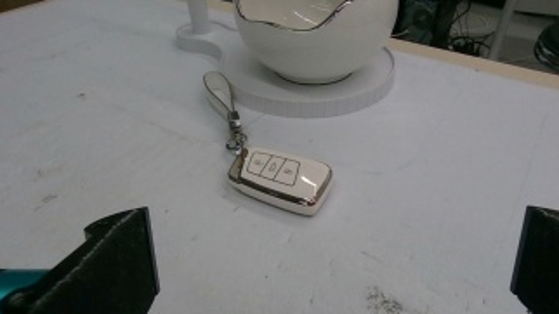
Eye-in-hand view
What does the fob at <283, 179> measure lengthwise in centimetres?
=> 6.5 cm
I want to know how far the white bowl is from the camera. In centimetres, please.
=> 27.0 cm
Find the depth of the fob at <283, 179>. In centimetres, please.
=> 23.2 cm
